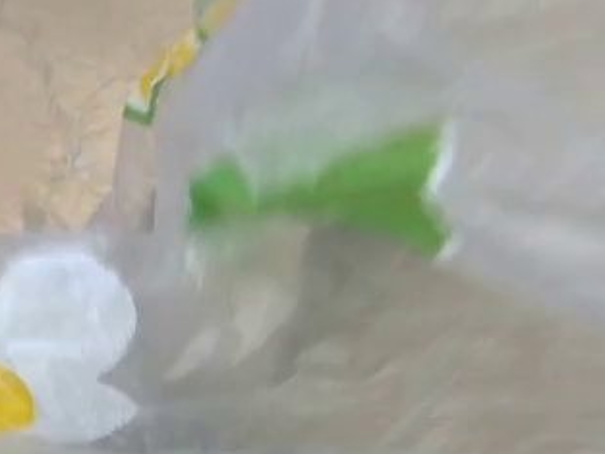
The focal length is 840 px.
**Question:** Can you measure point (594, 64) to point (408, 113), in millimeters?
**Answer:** 50

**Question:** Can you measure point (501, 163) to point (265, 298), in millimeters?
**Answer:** 76

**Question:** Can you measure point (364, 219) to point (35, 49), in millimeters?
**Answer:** 177

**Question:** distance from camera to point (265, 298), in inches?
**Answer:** 9.9

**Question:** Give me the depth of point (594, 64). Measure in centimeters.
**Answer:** 23.4

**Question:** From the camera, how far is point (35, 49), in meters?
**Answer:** 0.349

